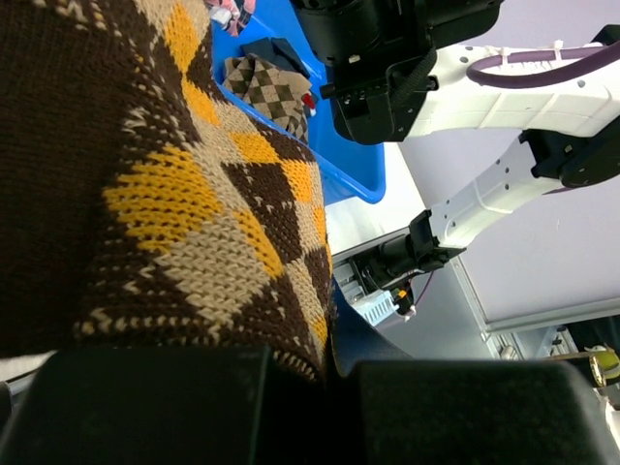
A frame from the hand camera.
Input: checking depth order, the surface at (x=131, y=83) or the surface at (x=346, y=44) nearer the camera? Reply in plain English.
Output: I'd say the surface at (x=131, y=83).
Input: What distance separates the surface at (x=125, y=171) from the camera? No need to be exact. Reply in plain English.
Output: About 6 centimeters from the camera.
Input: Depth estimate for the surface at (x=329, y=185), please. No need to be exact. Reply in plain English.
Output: Looks like 50 centimeters.
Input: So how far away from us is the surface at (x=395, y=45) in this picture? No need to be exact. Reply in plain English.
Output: Approximately 24 centimeters.
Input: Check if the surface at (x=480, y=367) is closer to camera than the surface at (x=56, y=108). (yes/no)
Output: Yes.
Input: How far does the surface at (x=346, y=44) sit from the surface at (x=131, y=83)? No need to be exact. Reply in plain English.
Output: 19 centimeters
